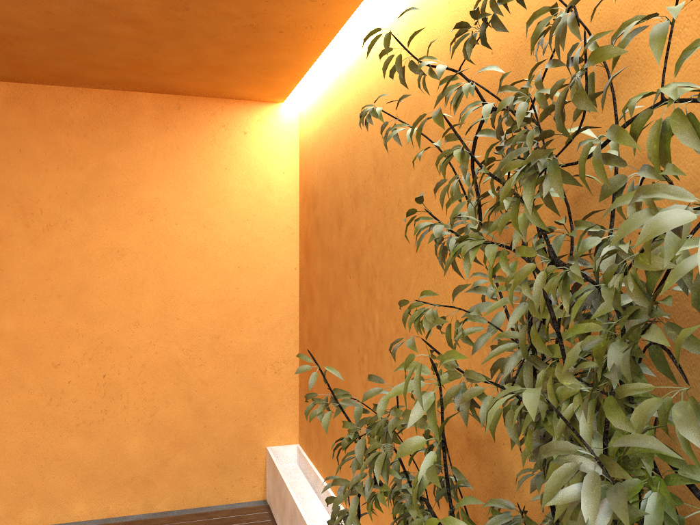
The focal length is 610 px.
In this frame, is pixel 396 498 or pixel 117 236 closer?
pixel 396 498

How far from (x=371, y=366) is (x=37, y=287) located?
2.51 meters

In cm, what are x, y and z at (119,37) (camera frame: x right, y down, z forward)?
(-121, -119, 320)

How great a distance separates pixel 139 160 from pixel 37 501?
2437 mm

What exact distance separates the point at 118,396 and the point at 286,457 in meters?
1.31

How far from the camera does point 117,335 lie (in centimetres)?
426

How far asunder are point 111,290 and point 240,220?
103 centimetres

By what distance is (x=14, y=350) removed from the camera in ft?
13.4

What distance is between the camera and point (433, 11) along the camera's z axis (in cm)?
231

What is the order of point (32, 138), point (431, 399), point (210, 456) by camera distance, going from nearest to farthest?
point (431, 399)
point (32, 138)
point (210, 456)

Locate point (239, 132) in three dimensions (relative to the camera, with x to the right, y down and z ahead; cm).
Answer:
(-82, -96, 449)

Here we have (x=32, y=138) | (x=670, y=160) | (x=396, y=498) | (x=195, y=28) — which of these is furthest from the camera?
(x=32, y=138)

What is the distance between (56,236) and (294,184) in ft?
5.61

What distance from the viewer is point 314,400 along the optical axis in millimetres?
1869

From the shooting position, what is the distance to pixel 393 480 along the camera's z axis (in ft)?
5.98

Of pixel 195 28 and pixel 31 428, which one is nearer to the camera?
pixel 195 28

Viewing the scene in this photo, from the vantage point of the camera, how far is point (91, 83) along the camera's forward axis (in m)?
4.06

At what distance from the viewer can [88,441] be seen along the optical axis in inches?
166

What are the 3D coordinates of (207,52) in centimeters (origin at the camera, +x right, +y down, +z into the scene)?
(-81, -119, 345)

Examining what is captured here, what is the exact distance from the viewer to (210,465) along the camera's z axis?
4462 mm

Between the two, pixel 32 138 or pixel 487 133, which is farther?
pixel 32 138

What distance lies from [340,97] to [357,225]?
0.83 metres

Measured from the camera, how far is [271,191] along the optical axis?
4.57 m
